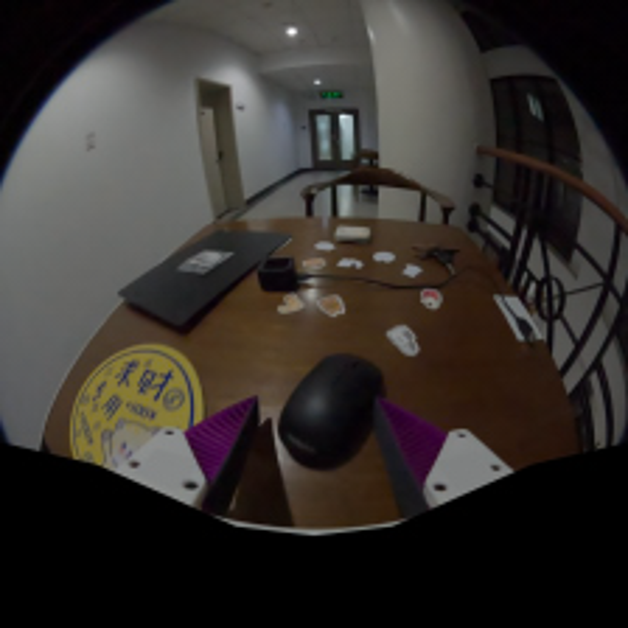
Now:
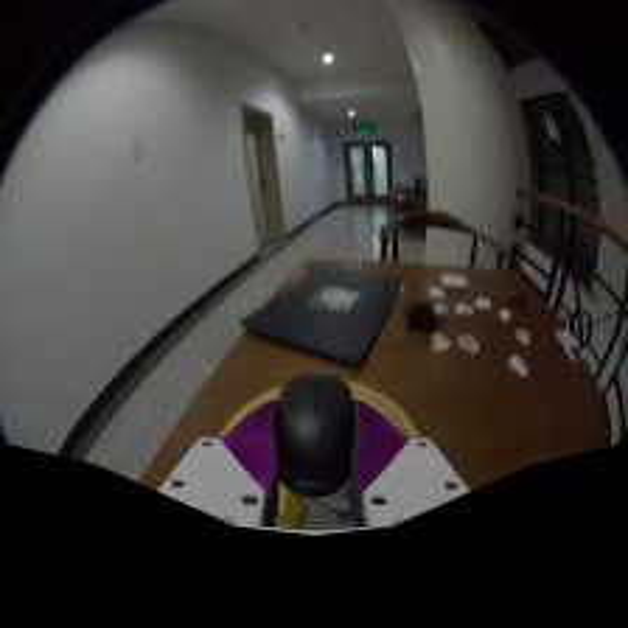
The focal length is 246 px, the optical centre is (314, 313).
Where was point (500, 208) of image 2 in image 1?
[457, 166]
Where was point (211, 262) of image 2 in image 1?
[164, 235]
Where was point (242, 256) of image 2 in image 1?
[196, 227]
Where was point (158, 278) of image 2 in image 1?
[111, 258]
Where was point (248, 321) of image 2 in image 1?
[125, 289]
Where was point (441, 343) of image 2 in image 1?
[293, 304]
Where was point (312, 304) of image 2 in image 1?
[182, 267]
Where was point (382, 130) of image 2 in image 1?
[350, 97]
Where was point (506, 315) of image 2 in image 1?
[413, 272]
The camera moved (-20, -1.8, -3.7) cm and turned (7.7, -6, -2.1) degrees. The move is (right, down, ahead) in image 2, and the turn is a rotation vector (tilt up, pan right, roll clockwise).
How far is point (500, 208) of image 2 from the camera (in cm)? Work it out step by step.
In image 1: (457, 166)
Lens distortion: too large to triangulate
Depth ≈ 105.7 cm
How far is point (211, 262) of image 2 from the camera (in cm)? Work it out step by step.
In image 1: (164, 235)
Lens distortion: too large to triangulate
Depth ≈ 215.8 cm
